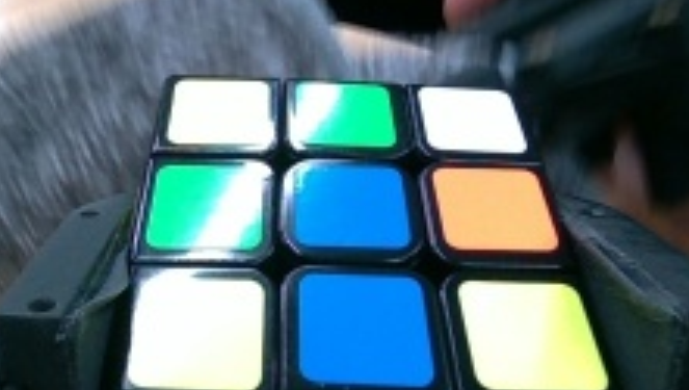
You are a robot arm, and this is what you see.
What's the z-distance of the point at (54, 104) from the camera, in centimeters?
The camera is 13.3 cm from the point at (54, 104).
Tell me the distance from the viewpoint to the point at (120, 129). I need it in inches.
Approximately 5.2 in.
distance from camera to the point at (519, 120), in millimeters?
It's 105 mm away.
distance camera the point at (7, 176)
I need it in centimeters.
The camera is 13.0 cm from the point at (7, 176).
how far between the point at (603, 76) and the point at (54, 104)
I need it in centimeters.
My estimate is 10.5 cm.
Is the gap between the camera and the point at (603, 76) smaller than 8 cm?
No.
